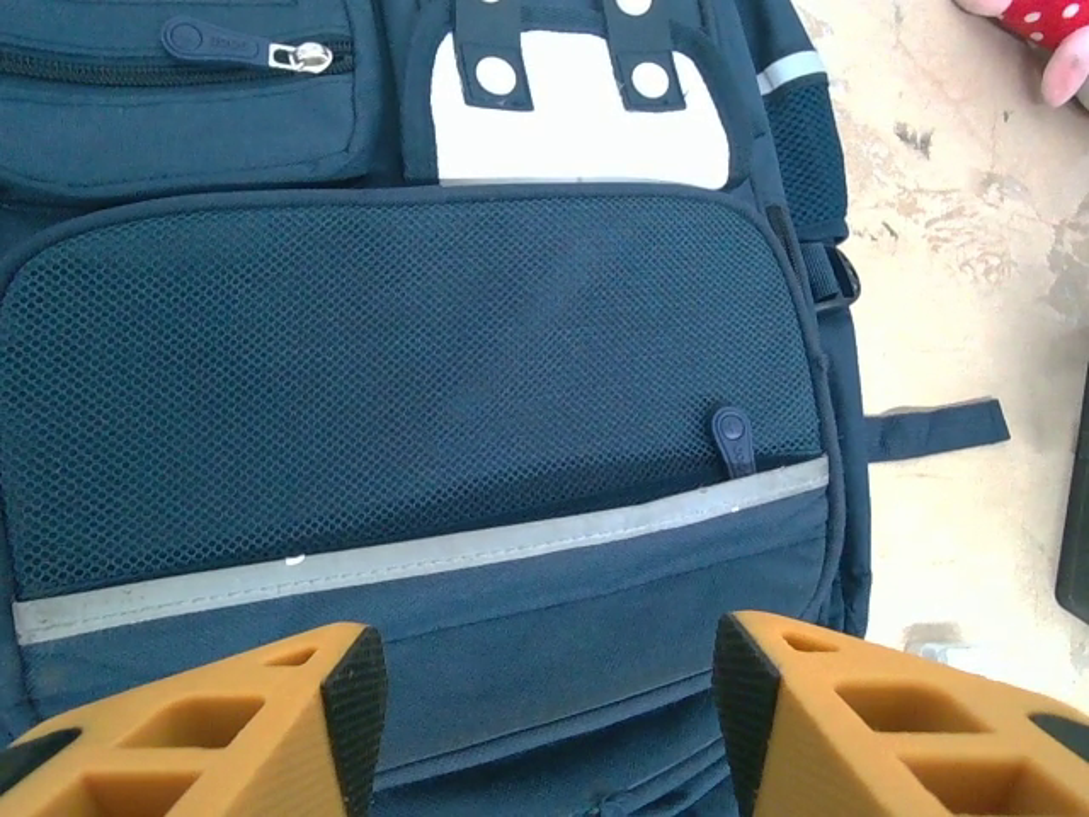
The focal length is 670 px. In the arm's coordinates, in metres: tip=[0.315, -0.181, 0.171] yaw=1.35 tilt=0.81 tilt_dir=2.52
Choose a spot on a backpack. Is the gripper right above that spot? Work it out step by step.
Backpack: pixel (426, 319)
Where the gripper would land: (426, 630)
Error right in the image ≈ -0.005 m
Error up in the image ≈ 0.084 m
Image right, in the arm's axes = (cos(yaw), sin(yaw)) = (cos(1.35), sin(1.35)) = (0.219, 0.976)
Image up, in the arm's axes = (-sin(yaw), cos(yaw)) = (-0.976, 0.219)
Move = error right × image right + error up × image up = -0.005 × (0.219, 0.976) + 0.084 × (-0.976, 0.219) = (-0.083, 0.014) m
Goal = tip + move = (0.315, -0.181) + (-0.083, 0.014) = (0.232, -0.167) m
Distance to move = √((-0.083)² + 0.014²) = 0.084 m
Lined up (within 0.02 m)? 0.084 ≥ 0.02, so no
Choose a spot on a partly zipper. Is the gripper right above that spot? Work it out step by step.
Partly zipper: pixel (213, 55)
Where the gripper would land: (426, 630)
Error right in the image ≈ -0.070 m
Error up in the image ≈ 0.160 m
Image right, in the arm's axes = (cos(yaw), sin(yaw)) = (cos(1.35), sin(1.35)) = (0.219, 0.976)
Image up, in the arm's axes = (-sin(yaw), cos(yaw)) = (-0.976, 0.219)
Move = error right × image right + error up × image up = -0.070 × (0.219, 0.976) + 0.160 × (-0.976, 0.219) = (-0.171, -0.033) m
Goal = tip + move = (0.315, -0.181) + (-0.171, -0.033) = (0.144, -0.214) m
Distance to move = √((-0.171)² + (-0.033)²) = 0.174 m
Lined up (within 0.02 m)? 0.174 ≥ 0.02, so no
